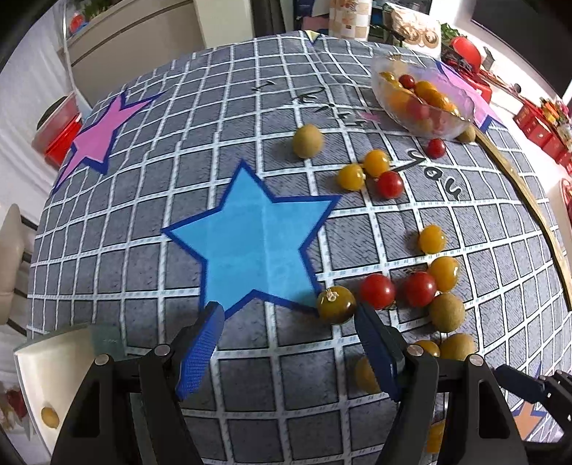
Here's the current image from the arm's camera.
Prompt: What's the camera's distance to the point at (x=110, y=324)?
Response: ~129 mm

Prompt: So how far away from us is the point at (x=256, y=268) in this picture?
Response: ~145 mm

Prompt: Between the point at (x=328, y=110) and the point at (x=411, y=266), which is nearer the lens?
Response: The point at (x=411, y=266)

Prompt: If you stretched a string from the point at (x=110, y=324) straight to the point at (x=142, y=175), how long would it be?
Response: ~141 mm

Prompt: Checking: how far is the point at (x=187, y=374) from my camera right now?
Response: ~65 mm

Prompt: At what distance from the camera does the point at (x=226, y=195) appear?
Response: ~169 mm

Prompt: How much distance separates the camera from the point at (x=142, y=175)?
Response: ~187 mm

Prompt: Give an estimate of the distance between the point at (x=256, y=268) and the point at (x=328, y=110).
Response: ~174 mm

